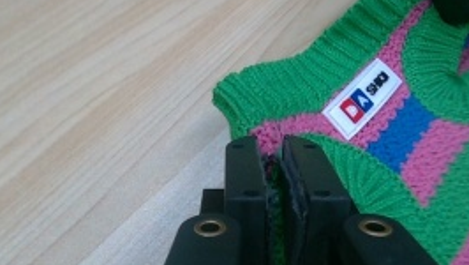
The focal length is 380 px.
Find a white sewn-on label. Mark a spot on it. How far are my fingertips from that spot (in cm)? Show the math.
Where the fingertips would meet: pixel (276, 200), depth ≈ 11.4 cm
White sewn-on label: pixel (358, 101), depth ≈ 14.2 cm
Ahead = object depth − fingertip depth = 14.2 − 11.4 = 2.8 cm
Right of the fingertips ≈ 3.3 cm
Down from the fingertips ≈ -3.5 cm
Total distance = √(ahead² + right² + down²) = √(2.8² + 3.3² + (-3.5)²) = 5.6 cm
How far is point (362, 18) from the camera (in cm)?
15.4
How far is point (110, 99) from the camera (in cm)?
16.4
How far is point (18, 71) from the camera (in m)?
0.17
